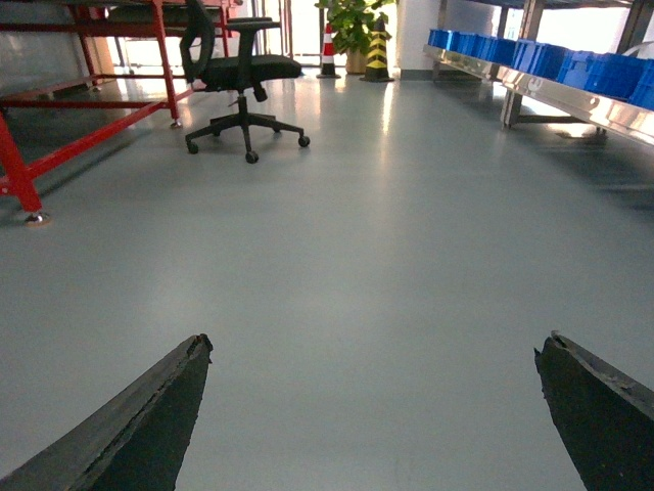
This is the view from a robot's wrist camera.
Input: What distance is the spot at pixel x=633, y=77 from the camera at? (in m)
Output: 1.561
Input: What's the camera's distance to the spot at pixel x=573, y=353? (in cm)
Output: 8.7
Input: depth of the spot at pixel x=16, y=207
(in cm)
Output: 155.5
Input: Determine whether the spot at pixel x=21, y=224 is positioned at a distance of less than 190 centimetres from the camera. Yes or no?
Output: Yes.
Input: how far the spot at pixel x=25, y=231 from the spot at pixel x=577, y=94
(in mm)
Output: 2167
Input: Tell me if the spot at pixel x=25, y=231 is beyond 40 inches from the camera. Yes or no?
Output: Yes.
